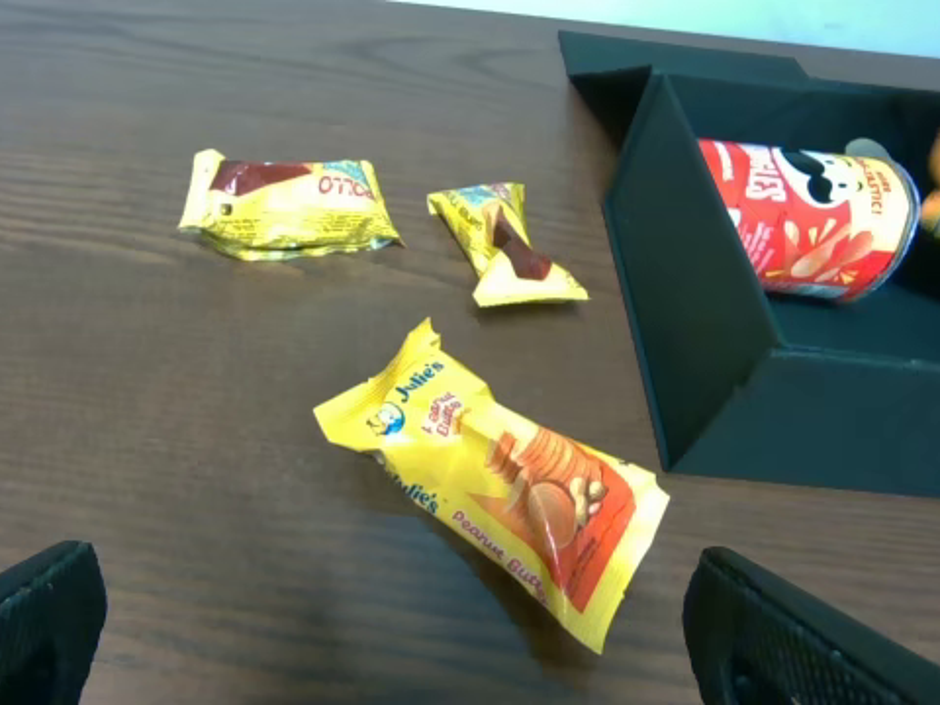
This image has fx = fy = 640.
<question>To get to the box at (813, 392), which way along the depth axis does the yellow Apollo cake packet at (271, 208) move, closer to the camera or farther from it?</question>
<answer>closer</answer>
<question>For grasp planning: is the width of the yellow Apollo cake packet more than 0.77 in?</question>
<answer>yes</answer>
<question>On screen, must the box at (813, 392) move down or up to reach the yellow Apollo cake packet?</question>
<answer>up</answer>
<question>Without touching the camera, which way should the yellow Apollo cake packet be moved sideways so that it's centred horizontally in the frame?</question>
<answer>right</answer>
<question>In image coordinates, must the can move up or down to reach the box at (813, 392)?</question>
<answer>down</answer>
